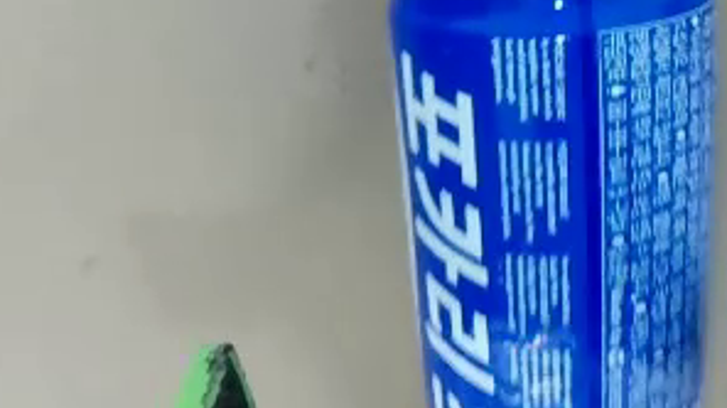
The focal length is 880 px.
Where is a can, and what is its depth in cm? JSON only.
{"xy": [551, 45], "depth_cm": 11.4}
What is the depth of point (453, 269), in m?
0.132
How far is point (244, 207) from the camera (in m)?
0.184
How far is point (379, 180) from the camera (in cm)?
17.9
